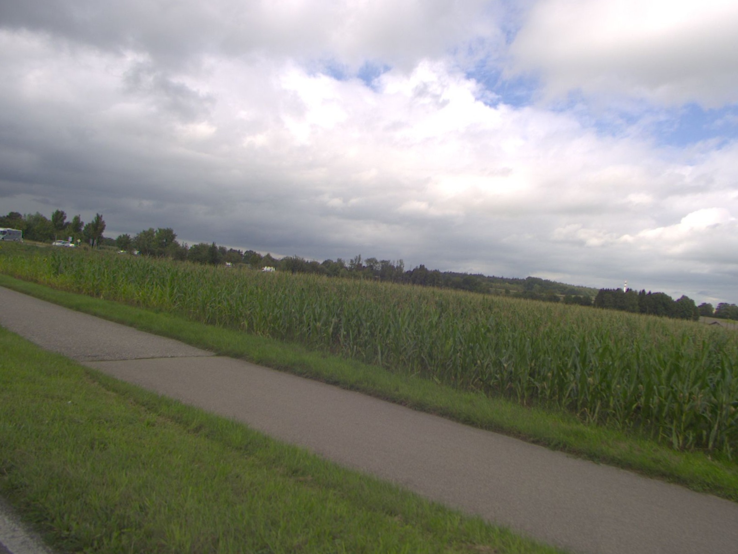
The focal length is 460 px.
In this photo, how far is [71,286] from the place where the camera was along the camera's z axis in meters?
18.1

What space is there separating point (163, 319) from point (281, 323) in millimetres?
3371

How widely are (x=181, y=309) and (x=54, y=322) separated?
13.6ft

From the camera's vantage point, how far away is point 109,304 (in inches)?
572

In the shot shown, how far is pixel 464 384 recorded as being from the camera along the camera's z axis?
365 inches

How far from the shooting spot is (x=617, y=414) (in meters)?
7.94

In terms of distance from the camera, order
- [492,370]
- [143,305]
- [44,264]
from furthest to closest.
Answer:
[44,264]
[143,305]
[492,370]

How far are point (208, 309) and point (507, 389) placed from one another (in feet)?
28.1

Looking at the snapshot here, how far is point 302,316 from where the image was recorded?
13.3 meters

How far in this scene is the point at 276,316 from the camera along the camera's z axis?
38.5ft

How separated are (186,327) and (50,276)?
11329mm

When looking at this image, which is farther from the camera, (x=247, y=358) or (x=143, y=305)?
(x=143, y=305)

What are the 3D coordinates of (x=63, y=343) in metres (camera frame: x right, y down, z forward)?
(-5.86, 1.24, 8.93)

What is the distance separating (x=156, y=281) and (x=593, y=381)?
1545 centimetres

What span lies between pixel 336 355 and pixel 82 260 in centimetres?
1608

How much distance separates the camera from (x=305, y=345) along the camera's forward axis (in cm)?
1136

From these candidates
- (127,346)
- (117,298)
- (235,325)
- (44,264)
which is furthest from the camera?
(44,264)

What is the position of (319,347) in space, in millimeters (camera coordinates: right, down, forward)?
(-1154, 1608, 10752)

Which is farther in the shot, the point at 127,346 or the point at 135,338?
the point at 135,338

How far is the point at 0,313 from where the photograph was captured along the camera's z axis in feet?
38.5

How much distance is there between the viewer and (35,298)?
15.9 metres

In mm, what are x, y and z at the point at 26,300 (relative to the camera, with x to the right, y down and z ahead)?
(-10849, 736, 14797)

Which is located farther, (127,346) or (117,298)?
(117,298)
